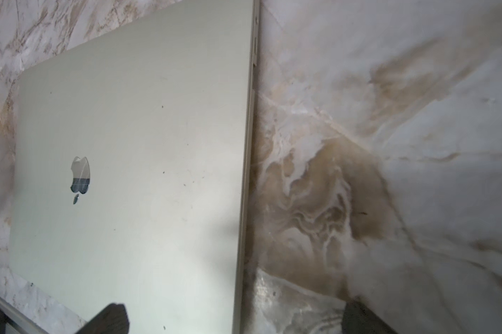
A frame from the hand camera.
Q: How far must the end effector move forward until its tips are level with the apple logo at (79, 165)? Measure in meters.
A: Looks like 0.12 meters.
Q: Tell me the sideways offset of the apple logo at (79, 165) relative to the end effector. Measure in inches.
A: About 5 inches to the left.
